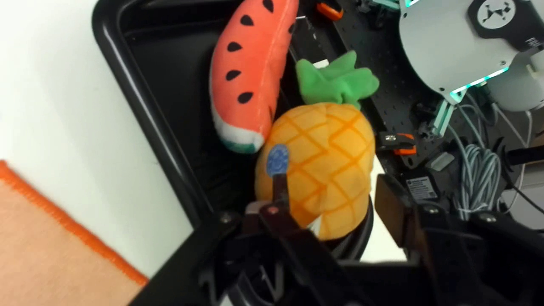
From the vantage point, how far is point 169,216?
0.204 metres

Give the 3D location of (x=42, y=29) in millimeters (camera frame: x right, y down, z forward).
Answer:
(-142, -76, 192)

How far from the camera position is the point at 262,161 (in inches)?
8.13

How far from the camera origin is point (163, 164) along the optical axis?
0.615 feet

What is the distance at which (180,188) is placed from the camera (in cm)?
18.7

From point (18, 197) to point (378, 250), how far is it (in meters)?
0.281

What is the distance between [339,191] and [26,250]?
0.558ft

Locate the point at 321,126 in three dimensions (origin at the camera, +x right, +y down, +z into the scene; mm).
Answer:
(30, -17, 195)

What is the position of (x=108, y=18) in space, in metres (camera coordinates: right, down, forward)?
(-0.099, -0.081, 0.187)

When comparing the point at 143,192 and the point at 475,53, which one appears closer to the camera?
the point at 143,192

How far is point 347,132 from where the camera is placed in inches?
7.64

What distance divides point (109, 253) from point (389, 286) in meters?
0.158

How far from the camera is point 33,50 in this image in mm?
186

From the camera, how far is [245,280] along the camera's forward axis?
0.195m

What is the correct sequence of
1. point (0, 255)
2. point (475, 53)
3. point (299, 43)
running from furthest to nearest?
point (475, 53) > point (299, 43) > point (0, 255)

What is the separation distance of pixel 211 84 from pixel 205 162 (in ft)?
0.182

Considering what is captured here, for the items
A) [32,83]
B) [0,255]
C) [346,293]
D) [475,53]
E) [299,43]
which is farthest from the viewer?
[475,53]

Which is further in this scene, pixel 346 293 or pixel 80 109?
pixel 80 109

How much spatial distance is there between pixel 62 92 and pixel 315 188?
163mm

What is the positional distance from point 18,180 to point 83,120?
4.7 centimetres

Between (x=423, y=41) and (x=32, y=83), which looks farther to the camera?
(x=423, y=41)

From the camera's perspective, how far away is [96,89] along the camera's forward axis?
0.200 meters

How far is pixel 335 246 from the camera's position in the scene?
0.242 m
